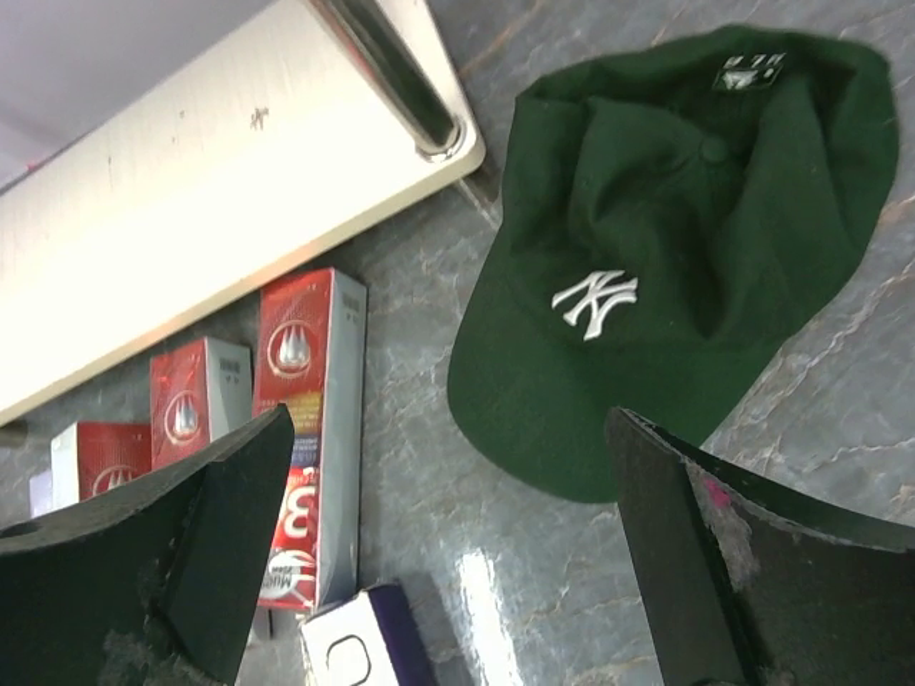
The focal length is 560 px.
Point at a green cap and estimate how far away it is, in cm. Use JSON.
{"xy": [696, 182], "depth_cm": 26.6}
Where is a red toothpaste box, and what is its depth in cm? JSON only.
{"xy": [312, 313], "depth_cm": 34.0}
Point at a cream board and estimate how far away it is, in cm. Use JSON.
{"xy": [265, 156], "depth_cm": 35.7}
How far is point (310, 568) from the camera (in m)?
0.30
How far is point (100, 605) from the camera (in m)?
0.07
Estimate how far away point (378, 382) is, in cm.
36.1
